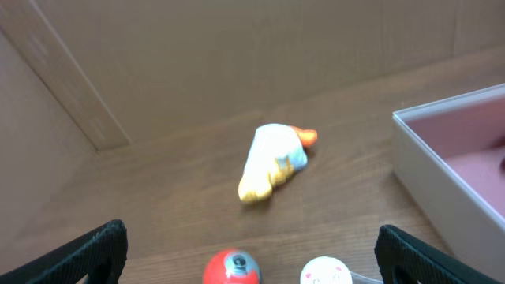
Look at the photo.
- If the arm swaps the places of the red ball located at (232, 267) and the round pig-faced rattle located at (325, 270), which way does the round pig-faced rattle travel in the image, left or right?
- Left.
- Would pushing the round pig-faced rattle toward the gripper mean moving it leftward in the camera's view?
- Yes.
